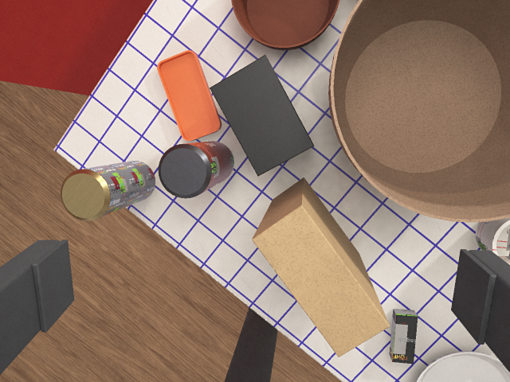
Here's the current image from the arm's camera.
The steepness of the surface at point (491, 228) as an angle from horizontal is 88 deg.
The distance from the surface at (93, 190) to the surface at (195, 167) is 11 centimeters.
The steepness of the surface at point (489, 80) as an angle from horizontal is 0 deg.
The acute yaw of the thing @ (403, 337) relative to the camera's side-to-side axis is 88 deg.
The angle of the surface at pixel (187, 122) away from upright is 90 deg.
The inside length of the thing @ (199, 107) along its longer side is 10 centimeters.
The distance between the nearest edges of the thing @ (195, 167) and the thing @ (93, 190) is 5 centimeters.
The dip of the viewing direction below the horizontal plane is 79 deg.
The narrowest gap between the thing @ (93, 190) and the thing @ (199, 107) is 6 centimeters.
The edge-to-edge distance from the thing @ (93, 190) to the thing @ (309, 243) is 15 centimeters.
